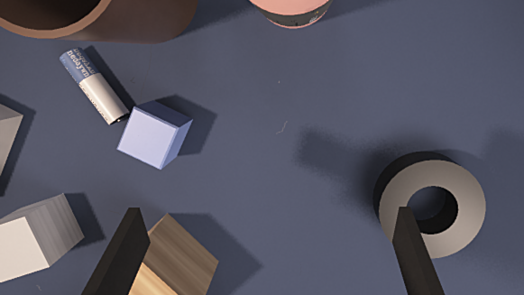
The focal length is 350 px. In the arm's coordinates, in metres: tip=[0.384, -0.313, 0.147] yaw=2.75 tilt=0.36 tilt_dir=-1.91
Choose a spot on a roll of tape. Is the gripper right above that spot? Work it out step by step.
Roll of tape: pixel (454, 212)
Going straight down, the gripper lands at: (282, 155)
Offset right in the image ≈ 0.109 m
Offset up in the image ≈ -0.033 m
Image right, in the arm's axes = (cos(yaw), sin(yaw)) = (cos(2.75), sin(2.75)) = (-0.924, 0.382)
Image up, in the arm's axes = (-sin(yaw), cos(yaw)) = (-0.382, -0.924)
Move = offset right × image right + offset up × image up = 0.109 × (-0.924, 0.382) + (-0.033) × (-0.382, -0.924) = (-0.088, 0.072) m
Goal = tip + move = (0.384, -0.313) + (-0.088, 0.072) = (0.296, -0.241) m
Length of the move = √((-0.088)² + 0.072²) = 0.114 m
Lined up (within 0.02 m)? 0.114 ≥ 0.02, so no
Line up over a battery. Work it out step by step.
Battery: pixel (94, 85)
Going straight down, the gripper lands at: (282, 155)
Offset right in the image ≈ -0.114 m
Offset up in the image ≈ 0.049 m
Image right, in the arm's axes = (cos(yaw), sin(yaw)) = (cos(2.75), sin(2.75)) = (-0.924, 0.382)
Image up, in the arm's axes = (-sin(yaw), cos(yaw)) = (-0.382, -0.924)
Move = offset right × image right + offset up × image up = -0.114 × (-0.924, 0.382) + 0.049 × (-0.382, -0.924) = (0.087, -0.089) m
Goal = tip + move = (0.384, -0.313) + (0.087, -0.089) = (0.471, -0.402) m
Length of the move = √(0.087² + (-0.089)²) = 0.124 m
Lined up before the move (within 0.02 m)? 0.124 ≥ 0.02, so no
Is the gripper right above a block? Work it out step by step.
Block: pixel (154, 133)
Going straight down, the gripper lands at: (282, 155)
Offset right in the image ≈ -0.073 m
Offset up in the image ≈ 0.022 m
Image right, in the arm's axes = (cos(yaw), sin(yaw)) = (cos(2.75), sin(2.75)) = (-0.924, 0.382)
Image up, in the arm's axes = (-sin(yaw), cos(yaw)) = (-0.382, -0.924)
Move = offset right × image right + offset up × image up = -0.073 × (-0.924, 0.382) + 0.022 × (-0.382, -0.924) = (0.059, -0.048) m
Goal = tip + move = (0.384, -0.313) + (0.059, -0.048) = (0.443, -0.361) m
Length of the move = √(0.059² + (-0.048)²) = 0.076 m
Lined up (within 0.02 m)? 0.076 ≥ 0.02, so no
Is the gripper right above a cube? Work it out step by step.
Cube: pixel (36, 236)
Going straight down, the gripper lands at: (282, 155)
Offset right in the image ≈ -0.148 m
Offset up in the image ≈ -0.040 m
Image right, in the arm's axes = (cos(yaw), sin(yaw)) = (cos(2.75), sin(2.75)) = (-0.924, 0.382)
Image up, in the arm's axes = (-sin(yaw), cos(yaw)) = (-0.382, -0.924)
Move = offset right × image right + offset up × image up = -0.148 × (-0.924, 0.382) + (-0.040) × (-0.382, -0.924) = (0.152, -0.020) m
Goal = tip + move = (0.384, -0.313) + (0.152, -0.020) = (0.536, -0.333) m
Length of the move = √(0.152² + (-0.020)²) = 0.153 m
Lined up (within 0.02 m)? 0.153 ≥ 0.02, so no
